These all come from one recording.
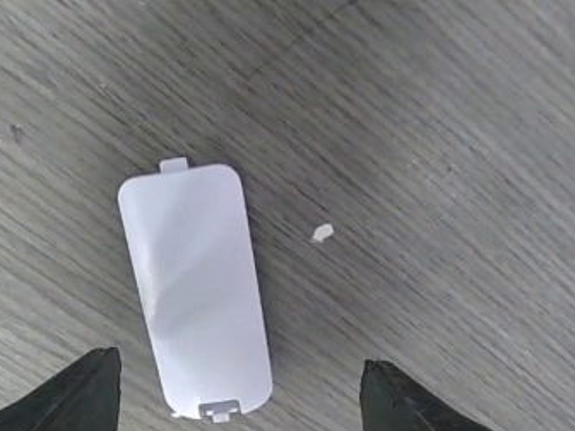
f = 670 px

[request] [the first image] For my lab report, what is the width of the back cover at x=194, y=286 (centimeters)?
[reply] 2.8 cm
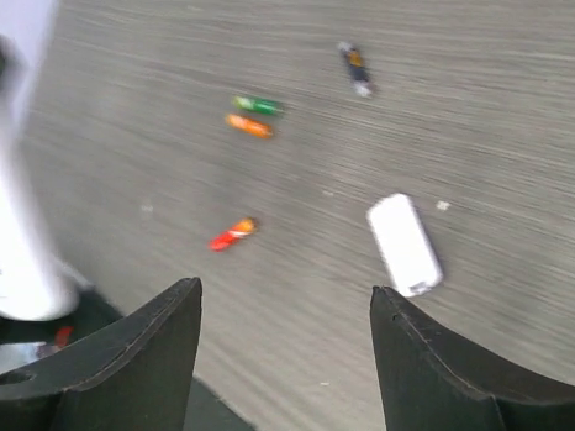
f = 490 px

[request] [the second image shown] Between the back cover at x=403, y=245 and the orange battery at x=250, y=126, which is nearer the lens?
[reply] the back cover
